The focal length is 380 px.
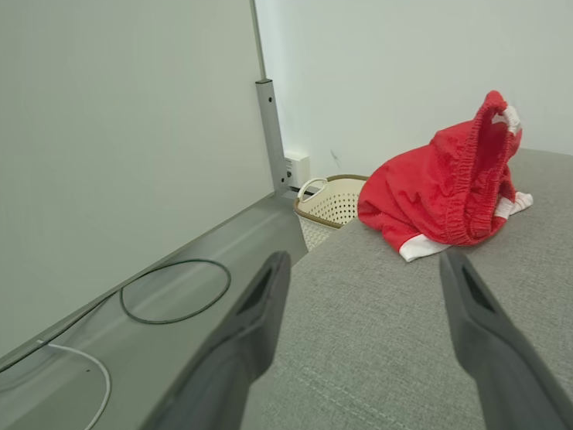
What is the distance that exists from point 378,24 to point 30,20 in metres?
0.57

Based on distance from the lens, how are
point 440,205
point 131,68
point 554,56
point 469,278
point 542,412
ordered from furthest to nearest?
point 131,68, point 554,56, point 440,205, point 469,278, point 542,412

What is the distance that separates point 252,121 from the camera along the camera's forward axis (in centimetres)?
91.4

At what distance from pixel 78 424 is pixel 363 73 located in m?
0.82

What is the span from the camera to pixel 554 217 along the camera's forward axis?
304 millimetres

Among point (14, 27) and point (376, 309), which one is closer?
point (376, 309)

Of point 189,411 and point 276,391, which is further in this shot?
point 276,391

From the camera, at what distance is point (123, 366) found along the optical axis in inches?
28.14

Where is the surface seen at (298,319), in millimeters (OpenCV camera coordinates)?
(9, 82, 297)

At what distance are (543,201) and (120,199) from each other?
0.67 meters

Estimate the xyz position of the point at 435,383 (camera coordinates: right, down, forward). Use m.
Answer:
(0.090, 0.104, 0.215)

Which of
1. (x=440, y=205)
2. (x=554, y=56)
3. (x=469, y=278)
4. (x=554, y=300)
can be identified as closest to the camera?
(x=469, y=278)

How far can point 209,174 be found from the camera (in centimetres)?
86.0

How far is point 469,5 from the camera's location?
601 millimetres

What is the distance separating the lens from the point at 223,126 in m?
0.86

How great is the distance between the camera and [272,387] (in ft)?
0.90

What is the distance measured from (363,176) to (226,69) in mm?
380

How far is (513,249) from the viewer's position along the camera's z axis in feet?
0.92

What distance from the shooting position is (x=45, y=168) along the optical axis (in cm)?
63.1

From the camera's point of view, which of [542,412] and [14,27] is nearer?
[542,412]

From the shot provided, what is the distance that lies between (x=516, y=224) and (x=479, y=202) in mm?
66

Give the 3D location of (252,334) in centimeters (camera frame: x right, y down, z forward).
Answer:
(-0.7, 2.5, 7.9)

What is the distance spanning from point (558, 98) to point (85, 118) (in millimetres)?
765
